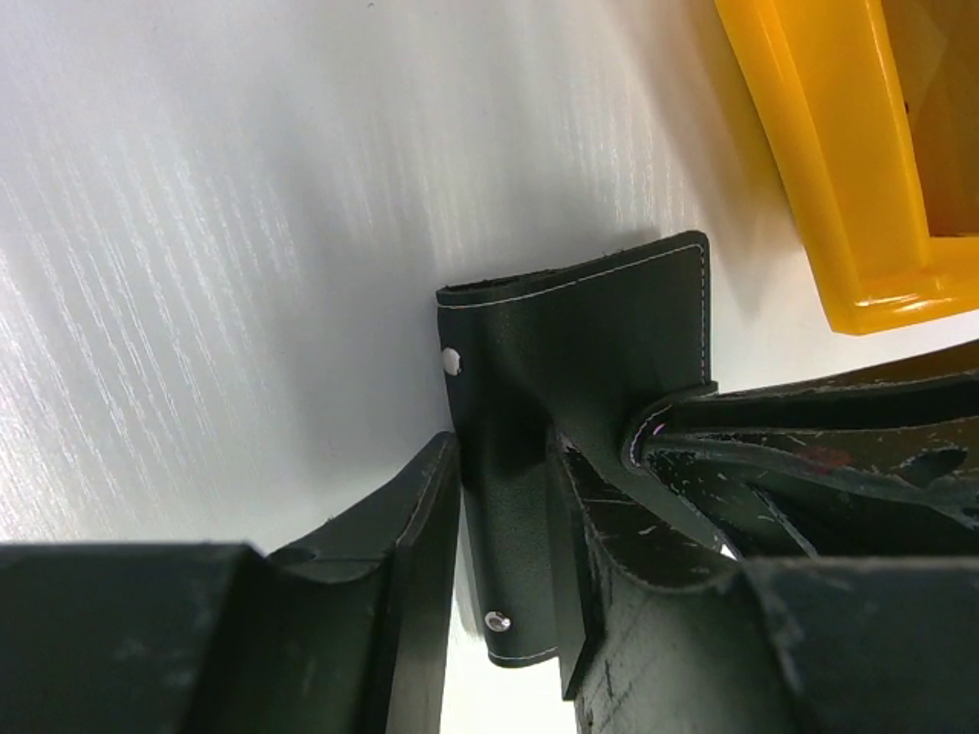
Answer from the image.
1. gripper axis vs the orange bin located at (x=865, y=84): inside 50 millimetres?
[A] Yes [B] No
B
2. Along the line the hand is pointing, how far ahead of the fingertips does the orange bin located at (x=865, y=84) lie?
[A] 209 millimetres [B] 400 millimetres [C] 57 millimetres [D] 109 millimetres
C
